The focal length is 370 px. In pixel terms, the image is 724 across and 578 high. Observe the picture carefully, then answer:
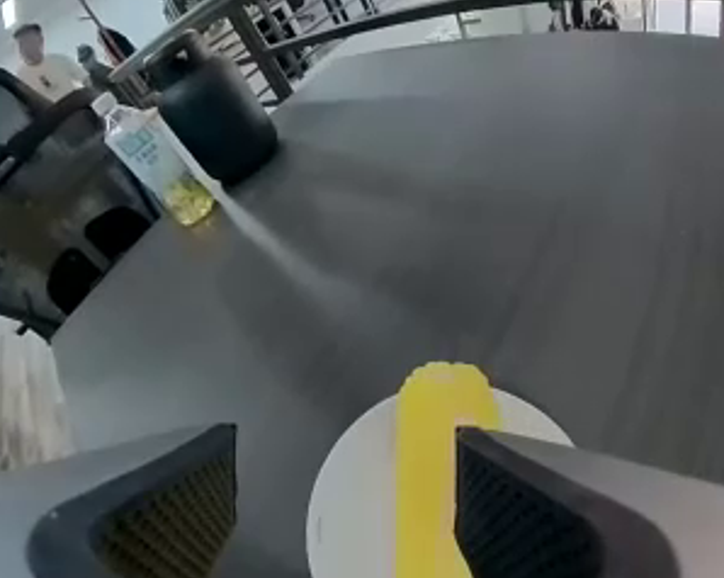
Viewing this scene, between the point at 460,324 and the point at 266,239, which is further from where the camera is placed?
the point at 266,239

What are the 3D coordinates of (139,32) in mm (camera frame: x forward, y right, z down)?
(3944, -3138, -3595)

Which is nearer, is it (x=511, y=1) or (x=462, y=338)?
(x=462, y=338)

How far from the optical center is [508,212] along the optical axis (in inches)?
11.47

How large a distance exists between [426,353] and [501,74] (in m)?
0.388

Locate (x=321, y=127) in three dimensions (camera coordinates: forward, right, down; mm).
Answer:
(528, -60, -248)

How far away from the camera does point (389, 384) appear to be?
0.825 feet

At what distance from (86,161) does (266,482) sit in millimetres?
766

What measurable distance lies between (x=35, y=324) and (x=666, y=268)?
3.760ft

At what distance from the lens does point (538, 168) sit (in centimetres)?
30.5

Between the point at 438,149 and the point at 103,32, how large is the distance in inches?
106.89

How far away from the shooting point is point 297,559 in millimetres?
205

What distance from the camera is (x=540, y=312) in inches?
9.22

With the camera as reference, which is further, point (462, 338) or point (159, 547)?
point (462, 338)

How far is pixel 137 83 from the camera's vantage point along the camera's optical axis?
1744mm

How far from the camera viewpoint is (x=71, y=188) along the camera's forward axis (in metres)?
0.640

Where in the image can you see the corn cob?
(436, 545)

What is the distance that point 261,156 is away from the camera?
1.700 ft
